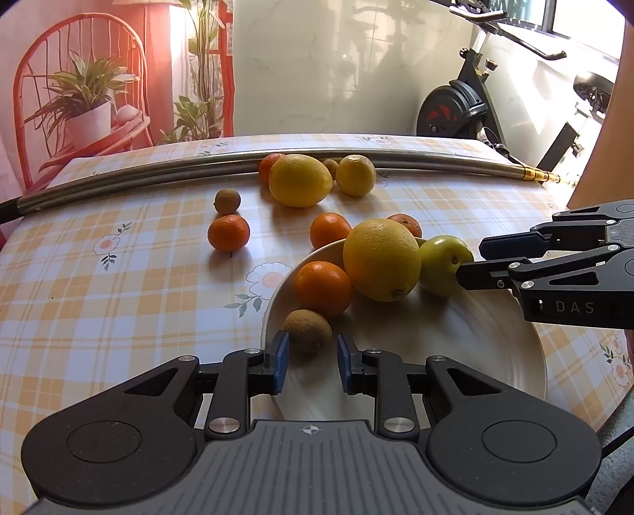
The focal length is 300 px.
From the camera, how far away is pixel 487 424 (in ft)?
0.176

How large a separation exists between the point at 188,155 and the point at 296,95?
1076 millimetres

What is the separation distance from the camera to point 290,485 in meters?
0.044

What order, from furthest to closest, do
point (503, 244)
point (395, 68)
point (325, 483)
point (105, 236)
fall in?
point (395, 68) > point (105, 236) > point (503, 244) > point (325, 483)

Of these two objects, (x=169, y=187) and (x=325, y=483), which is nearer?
(x=325, y=483)

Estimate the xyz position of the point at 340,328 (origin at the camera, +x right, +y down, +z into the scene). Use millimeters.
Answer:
(20, 40, 197)

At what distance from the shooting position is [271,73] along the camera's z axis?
1127 mm

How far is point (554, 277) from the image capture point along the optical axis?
4.31 inches

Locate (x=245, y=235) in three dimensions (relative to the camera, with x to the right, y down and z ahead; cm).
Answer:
(-5.4, -2.7, 23.7)

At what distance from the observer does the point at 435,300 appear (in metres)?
0.219

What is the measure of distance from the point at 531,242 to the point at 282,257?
196 mm

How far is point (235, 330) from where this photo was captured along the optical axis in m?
0.195

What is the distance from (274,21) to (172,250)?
1277mm

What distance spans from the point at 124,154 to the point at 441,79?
1611 millimetres

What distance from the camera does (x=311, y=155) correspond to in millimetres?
349

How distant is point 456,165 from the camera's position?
1.300ft

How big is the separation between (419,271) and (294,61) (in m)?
1.326

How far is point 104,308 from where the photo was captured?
193 millimetres

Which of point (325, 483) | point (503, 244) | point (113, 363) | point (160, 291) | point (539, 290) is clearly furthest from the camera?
point (160, 291)

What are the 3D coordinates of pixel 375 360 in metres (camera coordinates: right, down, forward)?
(0.023, 0.034, 0.103)

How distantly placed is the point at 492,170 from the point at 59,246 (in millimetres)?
622

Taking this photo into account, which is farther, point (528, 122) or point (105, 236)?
point (528, 122)

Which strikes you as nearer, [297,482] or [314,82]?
[297,482]
